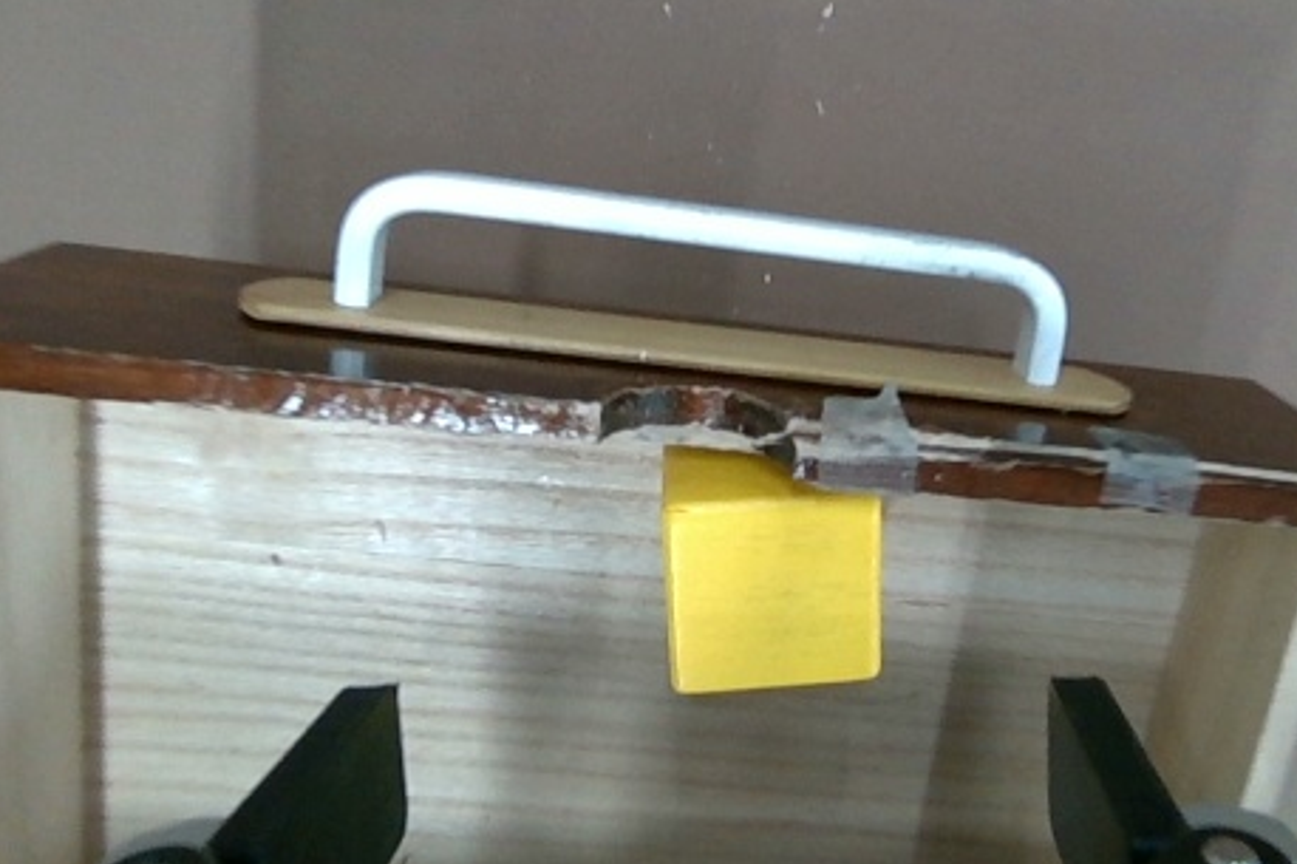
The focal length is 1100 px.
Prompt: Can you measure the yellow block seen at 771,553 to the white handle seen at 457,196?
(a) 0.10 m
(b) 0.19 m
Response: a

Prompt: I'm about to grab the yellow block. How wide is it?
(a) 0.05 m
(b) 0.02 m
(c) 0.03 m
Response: a

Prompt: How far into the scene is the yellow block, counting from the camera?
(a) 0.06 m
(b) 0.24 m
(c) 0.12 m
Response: b

